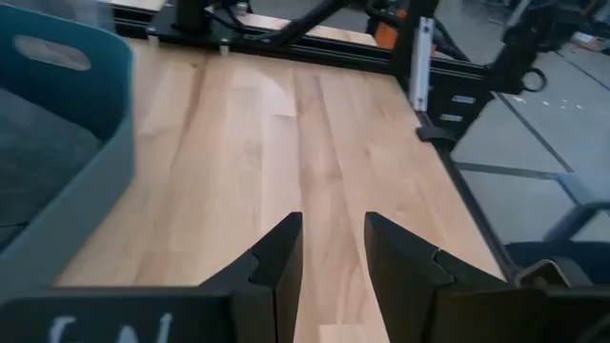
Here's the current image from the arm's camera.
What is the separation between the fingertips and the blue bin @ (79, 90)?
287 millimeters
